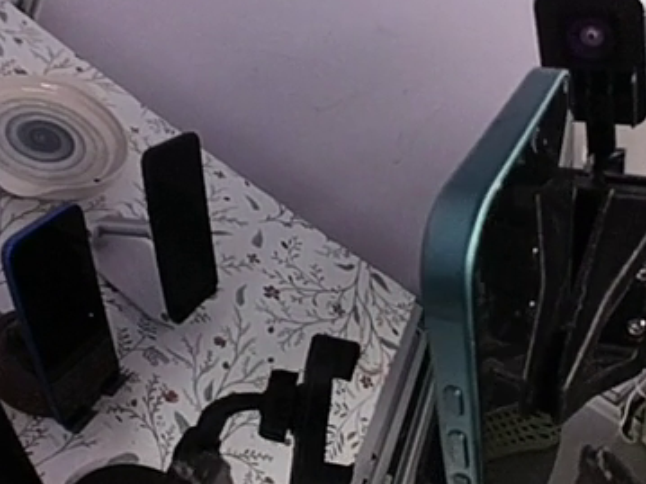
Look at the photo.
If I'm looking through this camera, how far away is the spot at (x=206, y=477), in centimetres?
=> 9.1
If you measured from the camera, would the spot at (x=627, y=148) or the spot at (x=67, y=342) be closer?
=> spot at (x=627, y=148)
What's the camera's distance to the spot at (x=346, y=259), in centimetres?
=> 72.2
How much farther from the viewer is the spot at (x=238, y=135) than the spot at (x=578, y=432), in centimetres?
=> 10.6
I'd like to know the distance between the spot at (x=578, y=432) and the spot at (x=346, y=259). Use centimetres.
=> 35.1
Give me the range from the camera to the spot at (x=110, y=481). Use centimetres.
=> 38.3
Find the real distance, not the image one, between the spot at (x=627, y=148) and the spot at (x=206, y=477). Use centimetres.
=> 17.9
